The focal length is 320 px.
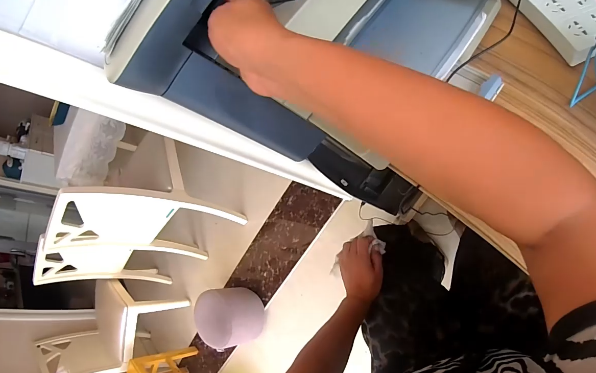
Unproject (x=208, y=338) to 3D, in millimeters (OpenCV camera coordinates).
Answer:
(-399, 638, 1200)

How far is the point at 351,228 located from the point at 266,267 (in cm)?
46.4

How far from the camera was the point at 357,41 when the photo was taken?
1.285 ft

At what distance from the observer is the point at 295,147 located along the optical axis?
0.40 m

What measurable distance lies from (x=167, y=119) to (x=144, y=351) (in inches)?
75.07

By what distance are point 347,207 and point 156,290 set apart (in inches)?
62.22

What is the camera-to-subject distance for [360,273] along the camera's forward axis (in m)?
0.58

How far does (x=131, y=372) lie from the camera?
1246mm

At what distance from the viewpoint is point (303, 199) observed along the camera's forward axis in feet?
4.43

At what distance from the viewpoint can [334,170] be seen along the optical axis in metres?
0.77

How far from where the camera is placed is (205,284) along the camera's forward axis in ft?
5.37

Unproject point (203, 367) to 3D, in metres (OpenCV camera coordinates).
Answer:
(-0.587, 1.032, 1.561)

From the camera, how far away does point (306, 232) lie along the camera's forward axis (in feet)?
4.33

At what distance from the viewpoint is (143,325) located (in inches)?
79.93

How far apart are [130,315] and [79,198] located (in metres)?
0.69

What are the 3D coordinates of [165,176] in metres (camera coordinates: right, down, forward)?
(-0.595, -0.053, 1.320)
